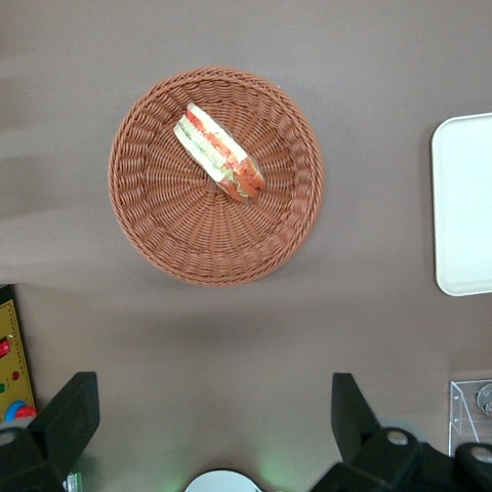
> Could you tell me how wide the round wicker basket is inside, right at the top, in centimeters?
roughly 27.5 cm
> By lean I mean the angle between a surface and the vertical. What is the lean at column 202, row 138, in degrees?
roughly 44 deg
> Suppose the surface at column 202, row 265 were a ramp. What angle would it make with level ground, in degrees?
roughly 48 deg
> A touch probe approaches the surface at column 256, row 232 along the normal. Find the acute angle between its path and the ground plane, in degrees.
roughly 82 deg
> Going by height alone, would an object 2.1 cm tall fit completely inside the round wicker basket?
yes
